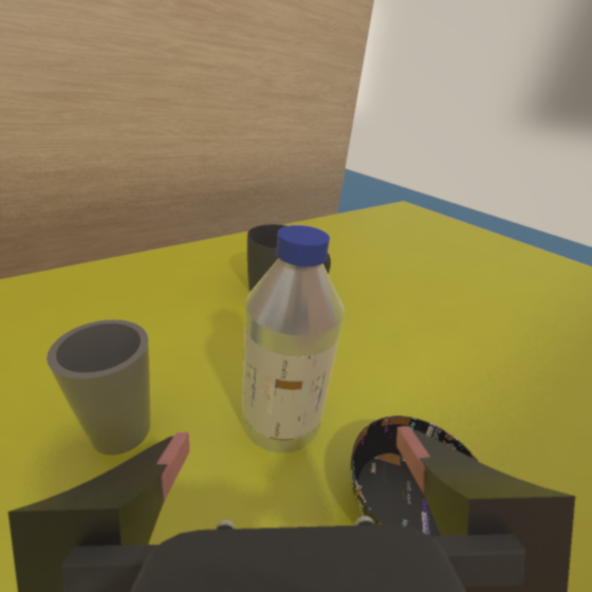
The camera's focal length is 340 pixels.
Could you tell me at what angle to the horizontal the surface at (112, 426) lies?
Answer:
84 degrees.
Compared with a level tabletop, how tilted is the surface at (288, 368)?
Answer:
90 degrees.
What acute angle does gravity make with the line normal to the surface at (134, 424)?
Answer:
84 degrees.
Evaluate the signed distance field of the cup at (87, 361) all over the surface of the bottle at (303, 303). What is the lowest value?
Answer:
60 mm.
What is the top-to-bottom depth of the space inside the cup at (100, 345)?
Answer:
74 mm.
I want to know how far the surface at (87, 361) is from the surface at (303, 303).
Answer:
156 mm.
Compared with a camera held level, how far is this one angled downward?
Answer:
32 degrees.
